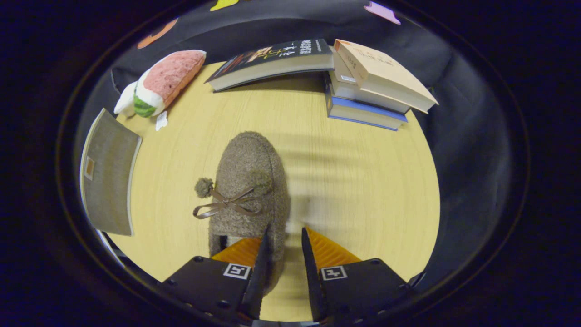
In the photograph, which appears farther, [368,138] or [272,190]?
[368,138]

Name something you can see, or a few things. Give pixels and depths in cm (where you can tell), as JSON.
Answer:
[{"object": "flat grey-brown panel", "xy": [108, 172]}, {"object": "light wood table", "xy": [363, 181], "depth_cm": 19.7}, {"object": "dark-covered book", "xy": [272, 61], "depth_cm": 18.6}, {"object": "plush toy", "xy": [164, 81]}, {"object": "thin brown bow", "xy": [227, 204], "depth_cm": 12.7}, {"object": "little pom-pom", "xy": [204, 186]}]

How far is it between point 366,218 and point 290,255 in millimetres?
115

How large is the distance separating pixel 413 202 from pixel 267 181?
0.243 meters

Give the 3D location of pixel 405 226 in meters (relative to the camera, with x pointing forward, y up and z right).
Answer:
(0.164, -0.113, 0.178)

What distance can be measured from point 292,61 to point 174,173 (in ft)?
0.982

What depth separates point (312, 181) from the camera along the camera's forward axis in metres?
0.195

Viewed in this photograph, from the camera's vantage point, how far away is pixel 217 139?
0.218 m

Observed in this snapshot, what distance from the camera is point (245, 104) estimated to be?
9.94 inches

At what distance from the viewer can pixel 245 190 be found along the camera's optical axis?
13.3 centimetres

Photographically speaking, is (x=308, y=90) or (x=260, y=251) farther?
(x=308, y=90)

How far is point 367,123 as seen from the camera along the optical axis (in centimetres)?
24.5

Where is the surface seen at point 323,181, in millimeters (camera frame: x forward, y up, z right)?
(196, -24, 39)

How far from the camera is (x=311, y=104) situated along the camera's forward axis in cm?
25.9

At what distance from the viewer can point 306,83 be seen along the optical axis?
11.29 inches

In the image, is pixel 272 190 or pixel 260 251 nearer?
pixel 260 251

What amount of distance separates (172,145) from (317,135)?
0.924 feet

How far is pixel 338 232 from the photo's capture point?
0.165 meters
